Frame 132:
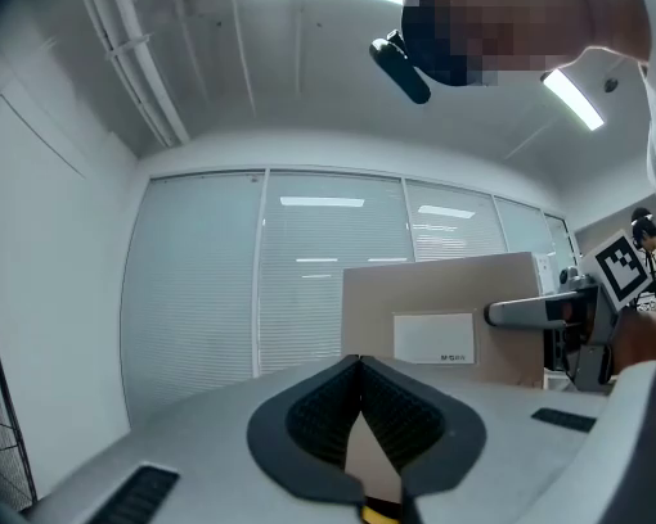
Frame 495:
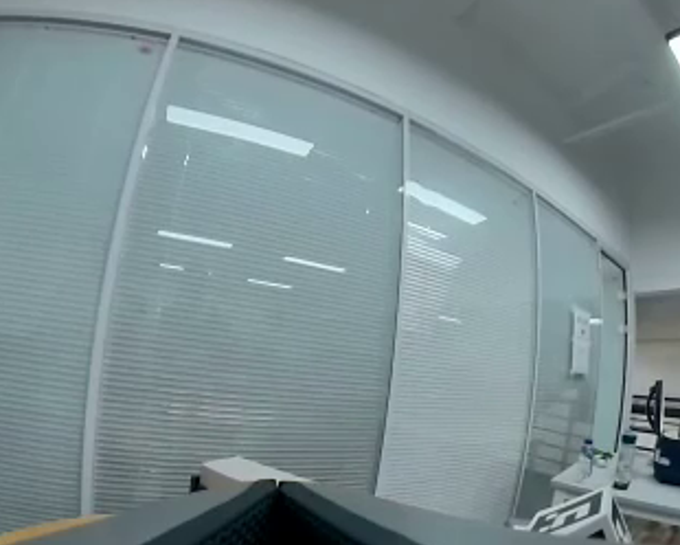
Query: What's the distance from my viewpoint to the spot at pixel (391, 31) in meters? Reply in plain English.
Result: Somewhere near 1.80 m.
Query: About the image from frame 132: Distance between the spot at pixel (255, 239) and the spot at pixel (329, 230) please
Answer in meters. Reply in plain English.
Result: Estimated: 0.52 m.
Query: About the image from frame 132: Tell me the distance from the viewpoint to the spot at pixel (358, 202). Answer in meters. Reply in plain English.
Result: Looks like 1.45 m.
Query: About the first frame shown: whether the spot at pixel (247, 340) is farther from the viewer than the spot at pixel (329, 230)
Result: No.
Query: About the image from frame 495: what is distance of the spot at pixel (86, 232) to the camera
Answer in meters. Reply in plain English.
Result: The spot at pixel (86, 232) sits about 0.89 m away.
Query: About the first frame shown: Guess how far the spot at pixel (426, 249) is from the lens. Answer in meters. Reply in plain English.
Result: Roughly 1.40 m from the viewpoint.
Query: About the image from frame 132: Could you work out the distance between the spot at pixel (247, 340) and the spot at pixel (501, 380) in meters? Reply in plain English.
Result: Approximately 1.28 m.
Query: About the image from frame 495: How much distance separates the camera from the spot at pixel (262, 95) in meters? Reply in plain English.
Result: Around 1.30 m.
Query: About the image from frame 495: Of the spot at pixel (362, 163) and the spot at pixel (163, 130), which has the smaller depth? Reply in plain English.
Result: The spot at pixel (163, 130).
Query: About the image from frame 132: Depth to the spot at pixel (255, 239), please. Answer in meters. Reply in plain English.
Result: Around 1.32 m.
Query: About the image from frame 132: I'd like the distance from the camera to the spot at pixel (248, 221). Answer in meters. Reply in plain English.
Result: The depth is 1.35 m.
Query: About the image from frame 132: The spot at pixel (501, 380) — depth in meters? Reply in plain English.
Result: I'd say 0.12 m.
